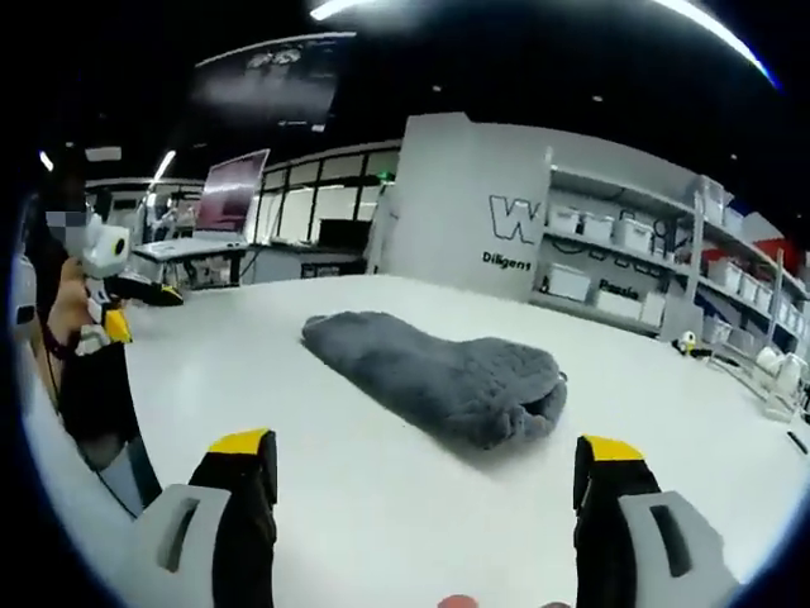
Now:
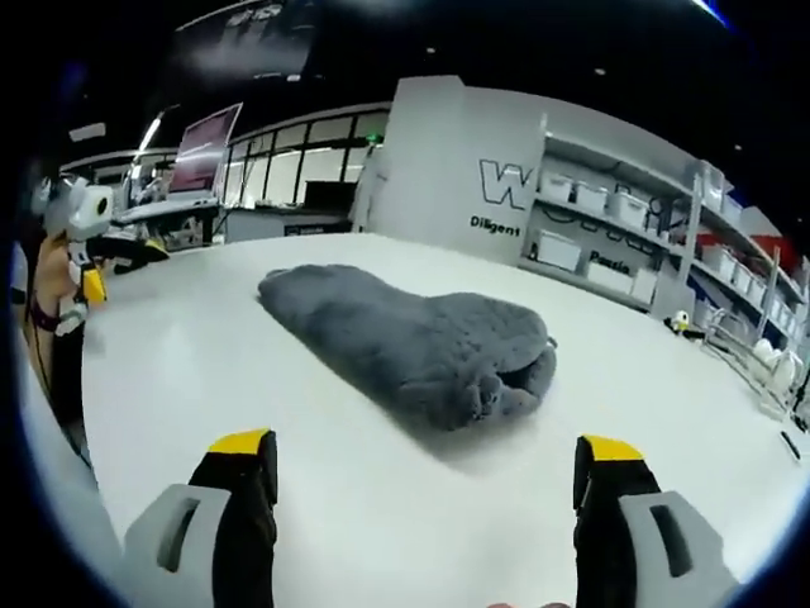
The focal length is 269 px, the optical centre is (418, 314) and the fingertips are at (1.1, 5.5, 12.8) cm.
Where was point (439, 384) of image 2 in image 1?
[474, 416]
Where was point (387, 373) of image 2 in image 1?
[434, 408]
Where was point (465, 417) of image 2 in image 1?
[500, 437]
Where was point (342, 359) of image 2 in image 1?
[391, 396]
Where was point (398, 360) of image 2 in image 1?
[441, 398]
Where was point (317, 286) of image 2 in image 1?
[358, 333]
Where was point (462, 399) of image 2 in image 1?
[497, 425]
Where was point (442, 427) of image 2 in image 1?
[479, 447]
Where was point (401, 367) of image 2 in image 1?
[444, 403]
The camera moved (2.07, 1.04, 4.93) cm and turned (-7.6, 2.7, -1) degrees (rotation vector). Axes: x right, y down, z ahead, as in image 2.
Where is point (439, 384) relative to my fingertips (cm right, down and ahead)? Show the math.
In image 1: (474, 416)
Lens distortion: too large to triangulate
Estimated depth ≈ 16.0 cm
Right of the camera = (x - centre x) · depth / focal length = (439 - 418) · 16.0 / 269 = 1.2 cm
Down from the camera = (y - centre y) · depth / focal length = (384 - 314) · 16.0 / 269 = 4.2 cm
From the fingertips = (right, down, depth) - fingertips = (1.2, 4.2, 16.0) - (1.1, 5.5, 12.8) = (0.1, -1.3, 3.2) cm
Would the fingertips close on that exact spot? no
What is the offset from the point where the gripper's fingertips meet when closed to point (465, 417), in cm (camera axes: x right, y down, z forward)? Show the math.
In image 1: (500, 437)
Lens distortion: too large to triangulate
Estimated depth ≈ 14.2 cm
Right of the camera ≈ 2.6 cm
Down from the camera ≈ 5.8 cm
From the fingertips = (right, down, depth) - fingertips = (2.6, 5.8, 14.2) - (1.1, 5.5, 12.8) = (1.5, 0.3, 1.4) cm
Would the fingertips close on that exact spot? maybe
